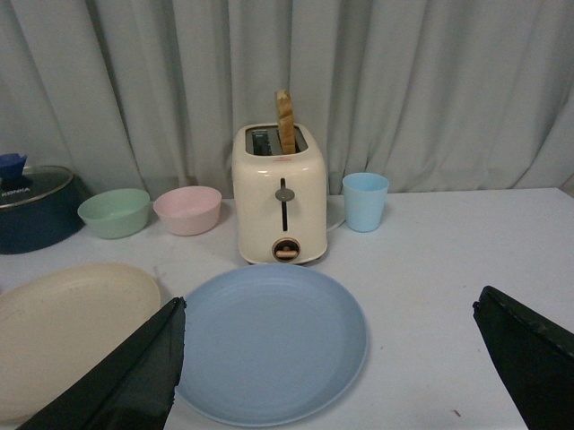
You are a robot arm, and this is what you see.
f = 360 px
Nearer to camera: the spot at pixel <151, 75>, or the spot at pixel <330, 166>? The spot at pixel <151, 75>.
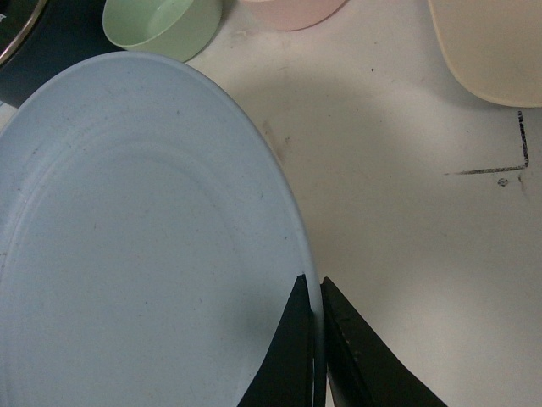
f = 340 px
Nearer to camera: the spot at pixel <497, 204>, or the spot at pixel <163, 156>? The spot at pixel <163, 156>.
